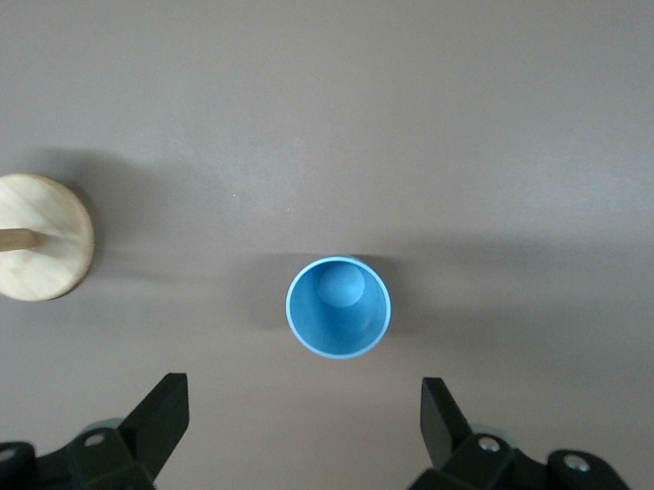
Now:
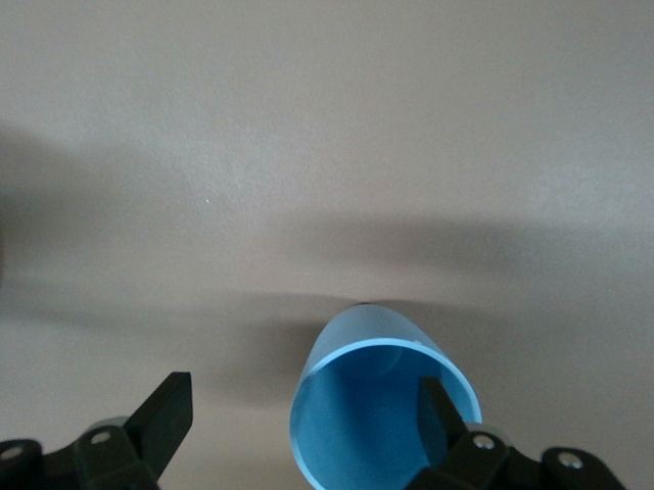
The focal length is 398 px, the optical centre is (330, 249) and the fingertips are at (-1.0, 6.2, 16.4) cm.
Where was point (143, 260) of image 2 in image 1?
[191, 236]
